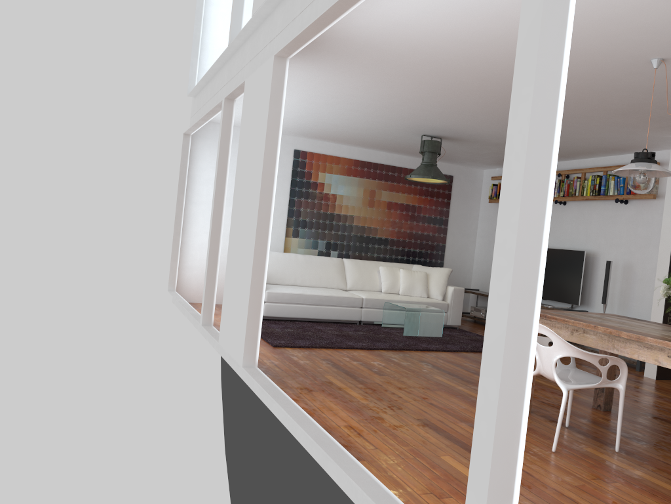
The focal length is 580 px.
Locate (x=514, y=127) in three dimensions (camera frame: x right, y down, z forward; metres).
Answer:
(0.48, -0.33, 1.56)

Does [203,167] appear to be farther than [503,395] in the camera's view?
Yes

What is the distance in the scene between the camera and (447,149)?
8.22 m

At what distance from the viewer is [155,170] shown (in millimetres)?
9210

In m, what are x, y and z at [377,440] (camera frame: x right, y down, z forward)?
(0.23, 1.05, 3.23)

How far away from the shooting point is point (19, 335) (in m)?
7.47

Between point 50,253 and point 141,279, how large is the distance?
4.47 ft

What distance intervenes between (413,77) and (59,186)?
5.67 meters

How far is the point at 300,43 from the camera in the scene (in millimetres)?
3562

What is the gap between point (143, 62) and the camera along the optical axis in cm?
870

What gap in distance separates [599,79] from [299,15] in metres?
2.36

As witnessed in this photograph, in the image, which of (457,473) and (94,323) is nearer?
(457,473)

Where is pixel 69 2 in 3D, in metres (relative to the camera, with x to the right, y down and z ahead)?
(-3.55, -3.32, 7.75)

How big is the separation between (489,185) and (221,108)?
18.3ft

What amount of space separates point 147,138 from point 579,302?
22.0 ft

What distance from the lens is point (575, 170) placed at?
7727mm

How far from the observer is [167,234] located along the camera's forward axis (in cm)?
930

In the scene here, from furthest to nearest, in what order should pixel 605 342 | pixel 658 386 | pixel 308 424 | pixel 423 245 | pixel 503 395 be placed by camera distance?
1. pixel 423 245
2. pixel 658 386
3. pixel 605 342
4. pixel 308 424
5. pixel 503 395

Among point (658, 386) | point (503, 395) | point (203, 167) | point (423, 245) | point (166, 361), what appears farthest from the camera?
point (423, 245)

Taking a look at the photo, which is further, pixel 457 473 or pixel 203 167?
pixel 203 167

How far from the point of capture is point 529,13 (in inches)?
60.8

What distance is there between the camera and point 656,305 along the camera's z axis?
6037 mm

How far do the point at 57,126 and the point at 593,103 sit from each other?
6.87 metres
